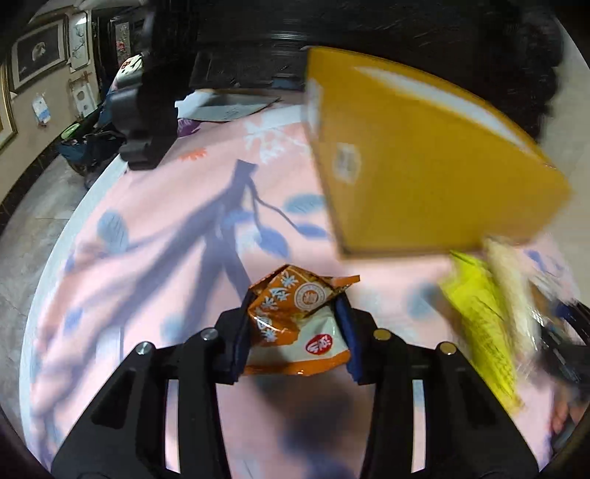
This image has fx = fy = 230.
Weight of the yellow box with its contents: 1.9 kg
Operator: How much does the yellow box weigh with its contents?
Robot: 1.9 kg
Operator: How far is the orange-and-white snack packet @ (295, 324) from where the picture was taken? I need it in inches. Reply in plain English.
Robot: 3.7 inches from the camera.
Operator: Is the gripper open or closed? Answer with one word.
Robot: Closed
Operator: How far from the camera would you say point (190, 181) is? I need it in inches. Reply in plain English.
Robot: About 7.5 inches.
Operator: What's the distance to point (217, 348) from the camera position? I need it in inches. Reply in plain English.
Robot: That's 2.8 inches.
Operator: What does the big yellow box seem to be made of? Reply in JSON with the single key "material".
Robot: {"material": "cardboard"}
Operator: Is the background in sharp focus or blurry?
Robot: Somewhat blurry
